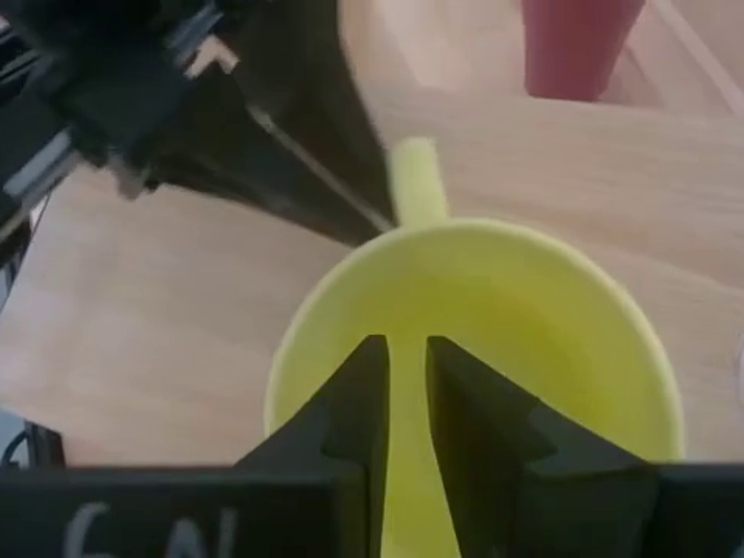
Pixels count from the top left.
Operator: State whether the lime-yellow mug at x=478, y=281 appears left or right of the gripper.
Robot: right
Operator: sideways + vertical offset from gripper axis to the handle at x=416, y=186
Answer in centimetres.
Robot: In the end effector's frame, pointing the fingers straight at the handle at x=416, y=186 calls for a shift of 0.2 centimetres to the right and 3.1 centimetres up.
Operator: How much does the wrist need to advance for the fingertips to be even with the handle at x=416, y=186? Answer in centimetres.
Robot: Something like 3.9 centimetres.
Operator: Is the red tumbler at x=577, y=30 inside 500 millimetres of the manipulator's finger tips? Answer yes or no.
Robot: Yes
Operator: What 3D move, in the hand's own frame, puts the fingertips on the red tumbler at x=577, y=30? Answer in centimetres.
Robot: It's 11.1 centimetres to the right, 8.9 centimetres up and 22.7 centimetres forward.
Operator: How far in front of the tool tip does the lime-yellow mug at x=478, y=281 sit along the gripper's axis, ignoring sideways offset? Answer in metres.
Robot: Estimated 0.021 metres.
